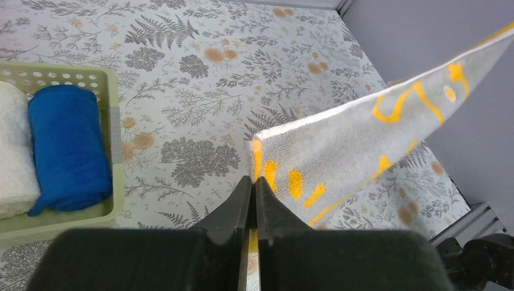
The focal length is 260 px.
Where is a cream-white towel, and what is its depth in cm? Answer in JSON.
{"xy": [12, 151], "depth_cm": 28.9}
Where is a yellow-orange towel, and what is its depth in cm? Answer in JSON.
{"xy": [363, 133], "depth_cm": 21.2}
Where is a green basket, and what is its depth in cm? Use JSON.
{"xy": [115, 139], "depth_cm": 31.2}
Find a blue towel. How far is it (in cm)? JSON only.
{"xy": [66, 145], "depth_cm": 30.6}
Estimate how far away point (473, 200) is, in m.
0.698
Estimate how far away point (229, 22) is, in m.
0.625
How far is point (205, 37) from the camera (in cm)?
57.0
